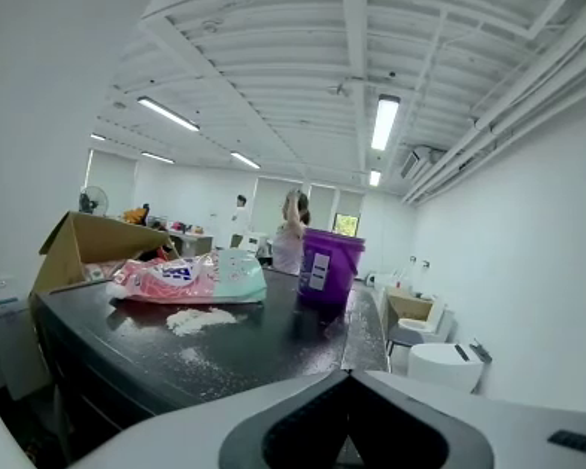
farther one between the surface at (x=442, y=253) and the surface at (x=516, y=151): The surface at (x=442, y=253)
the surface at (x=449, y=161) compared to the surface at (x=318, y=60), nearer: The surface at (x=318, y=60)
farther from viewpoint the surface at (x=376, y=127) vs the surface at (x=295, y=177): The surface at (x=295, y=177)
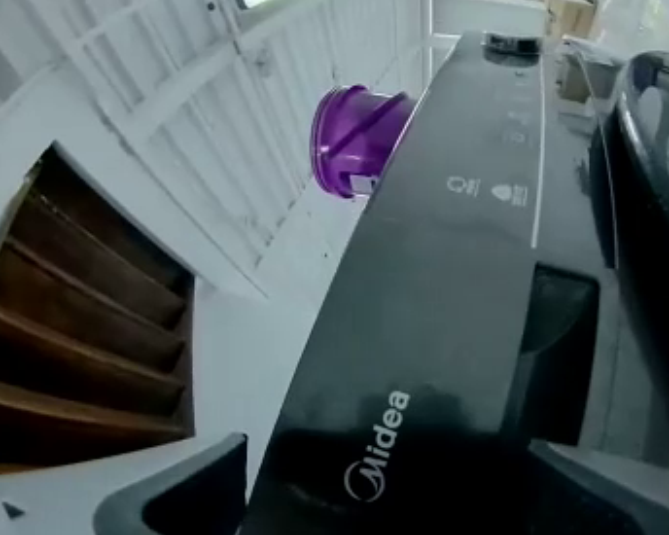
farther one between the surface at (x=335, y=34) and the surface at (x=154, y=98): The surface at (x=335, y=34)
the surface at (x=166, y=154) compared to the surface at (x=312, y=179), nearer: The surface at (x=166, y=154)
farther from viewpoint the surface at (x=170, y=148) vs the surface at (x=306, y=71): The surface at (x=306, y=71)
